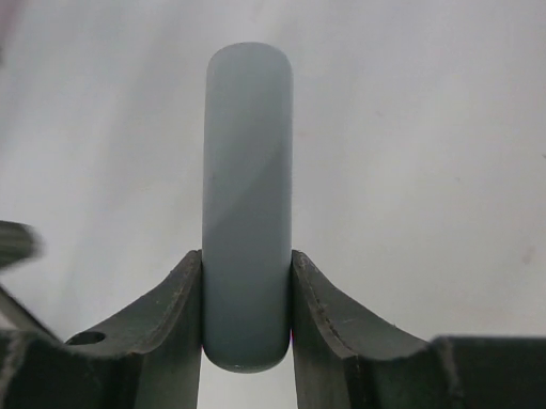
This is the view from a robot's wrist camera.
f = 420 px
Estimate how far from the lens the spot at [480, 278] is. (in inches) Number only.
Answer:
9.5
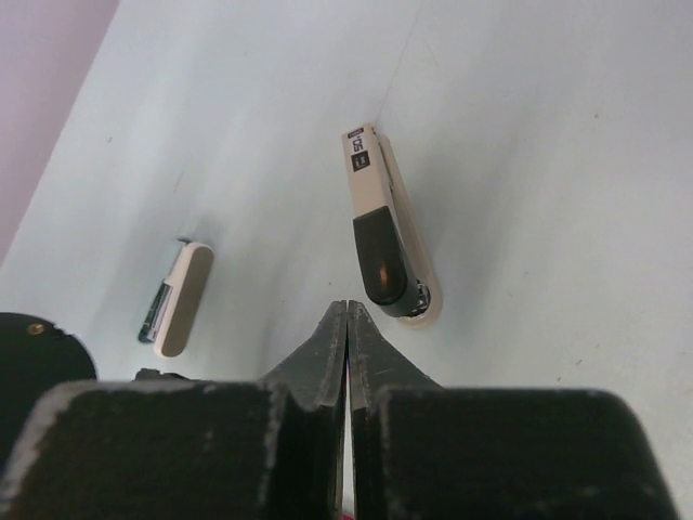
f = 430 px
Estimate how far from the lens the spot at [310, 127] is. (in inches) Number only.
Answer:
14.7
